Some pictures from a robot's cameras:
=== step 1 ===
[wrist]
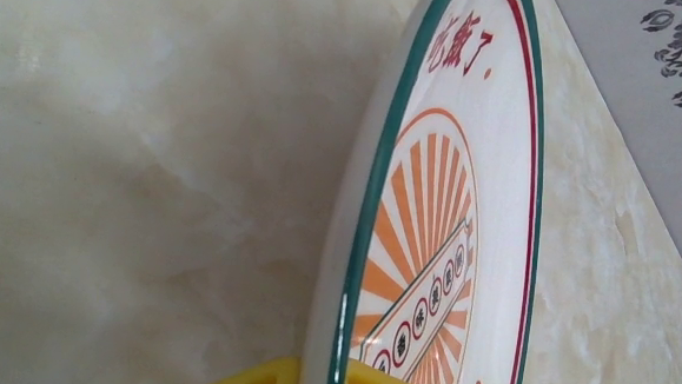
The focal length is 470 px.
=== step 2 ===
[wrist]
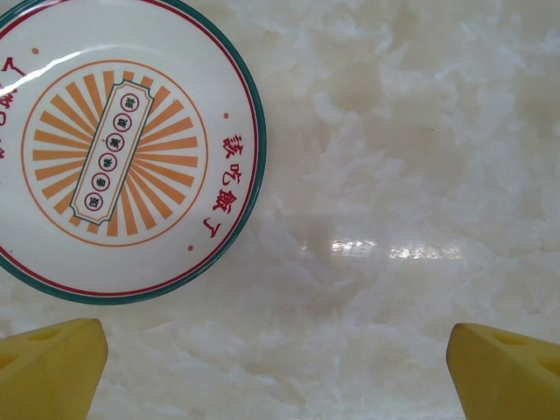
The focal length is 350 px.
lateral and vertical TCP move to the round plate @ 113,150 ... 112 millimetres to the left; 8 millimetres up
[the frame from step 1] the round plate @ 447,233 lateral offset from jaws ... 45 millimetres to the right
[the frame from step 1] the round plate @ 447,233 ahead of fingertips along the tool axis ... 66 millimetres
